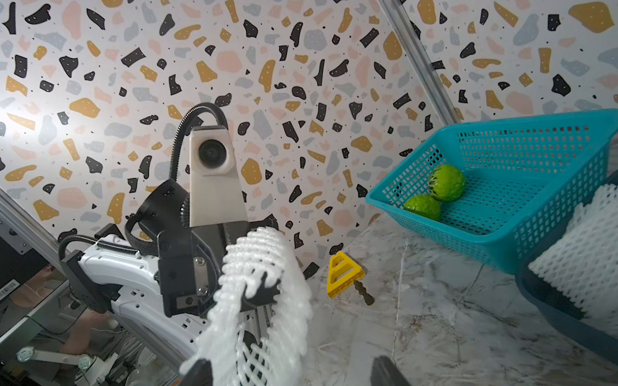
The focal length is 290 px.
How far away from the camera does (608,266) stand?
0.300m

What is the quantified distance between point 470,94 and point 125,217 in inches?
36.86

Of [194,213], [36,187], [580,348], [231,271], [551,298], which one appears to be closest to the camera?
[231,271]

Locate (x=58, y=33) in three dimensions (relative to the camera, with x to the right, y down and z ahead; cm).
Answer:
(-57.1, -33.7, 64.3)

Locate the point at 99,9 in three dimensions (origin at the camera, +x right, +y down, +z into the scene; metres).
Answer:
(-0.484, -0.393, 0.658)

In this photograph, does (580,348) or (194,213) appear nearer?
(194,213)

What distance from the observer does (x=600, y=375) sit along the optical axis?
29.7 cm

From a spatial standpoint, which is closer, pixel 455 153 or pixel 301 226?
pixel 455 153

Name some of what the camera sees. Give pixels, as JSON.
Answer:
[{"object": "net", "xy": [256, 331]}]

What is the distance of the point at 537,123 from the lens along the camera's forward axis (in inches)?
20.05

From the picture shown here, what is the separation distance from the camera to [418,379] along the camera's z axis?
0.398 m

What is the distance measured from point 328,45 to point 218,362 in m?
0.782

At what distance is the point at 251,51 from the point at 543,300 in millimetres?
736

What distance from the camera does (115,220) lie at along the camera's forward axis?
0.709m

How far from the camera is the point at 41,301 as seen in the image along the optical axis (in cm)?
78.6

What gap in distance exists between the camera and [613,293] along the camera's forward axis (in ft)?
0.985

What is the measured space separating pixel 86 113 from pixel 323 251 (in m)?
0.695

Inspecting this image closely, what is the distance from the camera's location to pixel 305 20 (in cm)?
76.6
